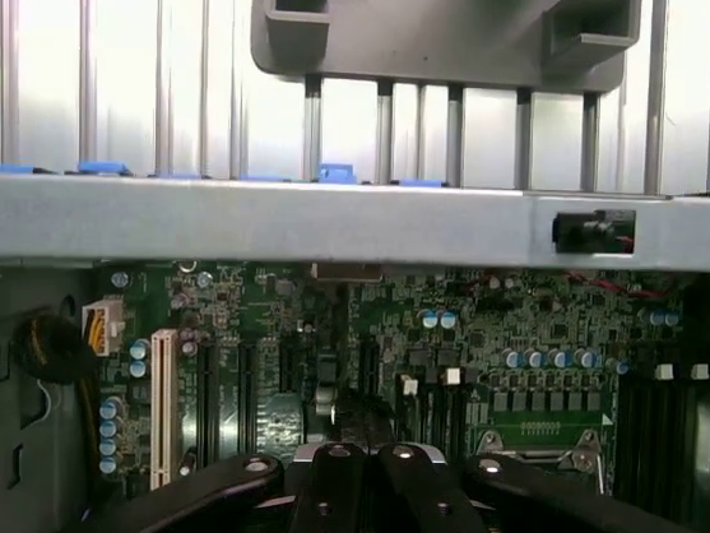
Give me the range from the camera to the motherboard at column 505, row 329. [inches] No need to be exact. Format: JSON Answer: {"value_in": 11}
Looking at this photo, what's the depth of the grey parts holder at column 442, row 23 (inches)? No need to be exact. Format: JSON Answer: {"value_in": 11}
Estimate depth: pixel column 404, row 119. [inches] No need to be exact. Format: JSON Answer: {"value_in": 11}
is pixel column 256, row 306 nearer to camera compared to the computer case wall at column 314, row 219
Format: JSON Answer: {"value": false}
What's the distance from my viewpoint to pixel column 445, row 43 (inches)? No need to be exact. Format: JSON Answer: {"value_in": 11}
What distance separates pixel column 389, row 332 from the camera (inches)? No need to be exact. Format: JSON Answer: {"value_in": 10}
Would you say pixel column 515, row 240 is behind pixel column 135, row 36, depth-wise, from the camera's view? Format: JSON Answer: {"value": false}
